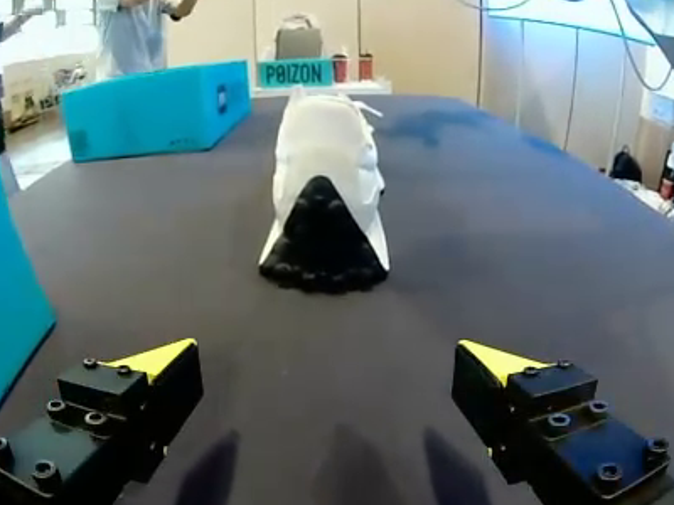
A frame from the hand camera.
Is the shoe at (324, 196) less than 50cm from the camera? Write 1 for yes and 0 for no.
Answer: 1
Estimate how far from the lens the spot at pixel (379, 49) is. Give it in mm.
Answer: 2075mm.
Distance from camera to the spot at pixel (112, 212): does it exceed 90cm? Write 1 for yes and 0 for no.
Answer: 0
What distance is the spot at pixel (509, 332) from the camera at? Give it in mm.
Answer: 198mm.
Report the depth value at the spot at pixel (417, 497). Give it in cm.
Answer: 12cm.
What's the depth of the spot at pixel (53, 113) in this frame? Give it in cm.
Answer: 437cm.
